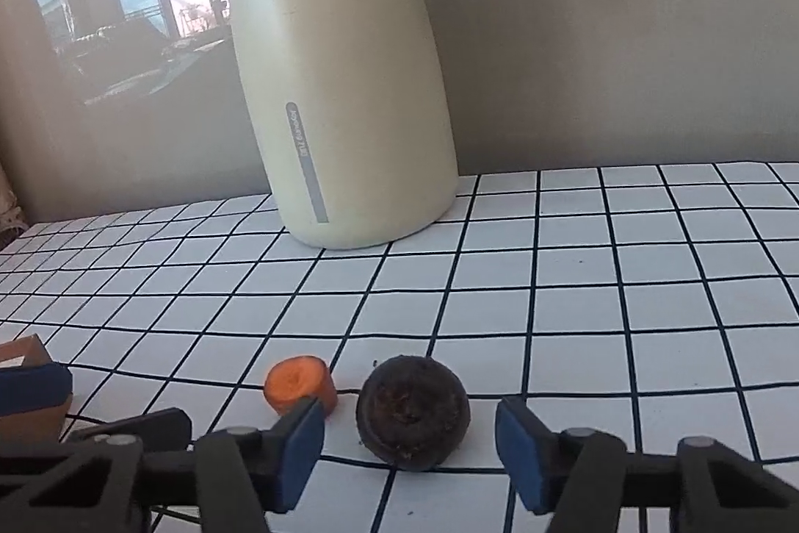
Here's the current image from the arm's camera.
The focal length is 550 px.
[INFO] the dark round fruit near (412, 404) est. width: 4 cm.
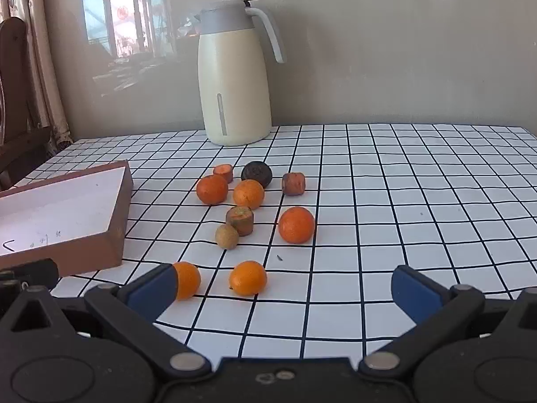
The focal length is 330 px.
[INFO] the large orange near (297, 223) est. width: 4 cm.
